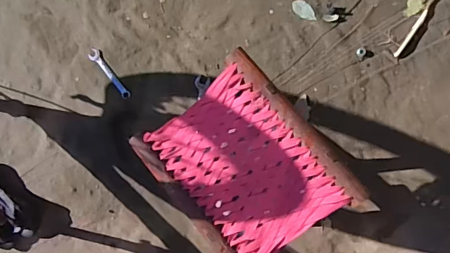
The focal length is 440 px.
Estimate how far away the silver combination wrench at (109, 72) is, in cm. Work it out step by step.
Opposite edges: (91, 49), (131, 95)
Actual span across the line of sight ≈ 14.9 cm
Span in the image = √((131 - 91)² + (95 - 49)²) = 61 px
Distance = focal length × actual span / span in the image = 440 × 14.9 / 61 = 107.5 cm
